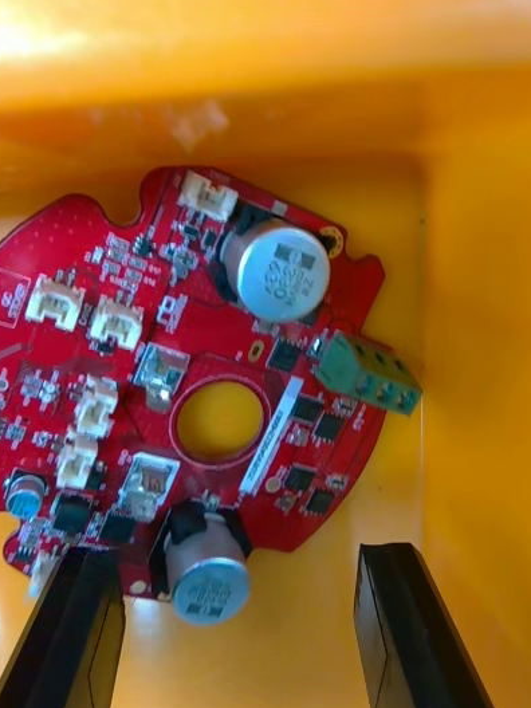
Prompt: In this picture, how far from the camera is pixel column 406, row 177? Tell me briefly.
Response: Depth: 10.4 cm.

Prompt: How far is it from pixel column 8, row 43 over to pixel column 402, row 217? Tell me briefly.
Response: Around 8.5 cm, point to point.

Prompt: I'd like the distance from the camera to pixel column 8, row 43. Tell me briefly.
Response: Looks like 3.5 cm.

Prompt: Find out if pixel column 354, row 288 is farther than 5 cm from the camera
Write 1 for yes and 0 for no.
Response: 1

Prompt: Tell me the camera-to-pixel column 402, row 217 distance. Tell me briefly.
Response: Approximately 10.7 cm.

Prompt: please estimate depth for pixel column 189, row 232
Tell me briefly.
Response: I'd say 9.2 cm.

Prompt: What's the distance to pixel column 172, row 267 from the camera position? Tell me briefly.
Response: The camera is 9.5 cm from pixel column 172, row 267.

